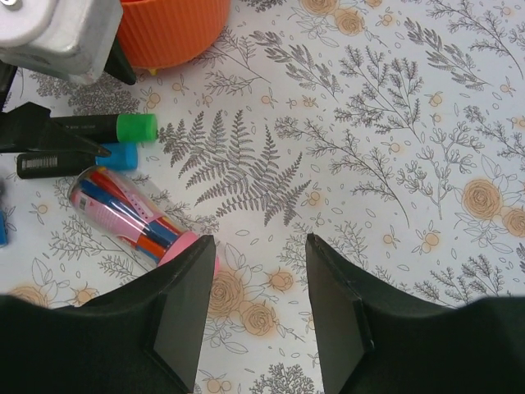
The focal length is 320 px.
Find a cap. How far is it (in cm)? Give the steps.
Position in the image: (135, 127)
Opposite edges: (116, 128), (157, 128)
Apparent size = 157 - 116 = 41 px
Actual size ~ 3.5 cm
Distance = focal length * actual size / apparent size = 320 * 3.5 / 41 = 27.3 cm
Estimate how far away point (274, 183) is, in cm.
30.5
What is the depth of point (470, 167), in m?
0.314
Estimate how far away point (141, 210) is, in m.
0.258
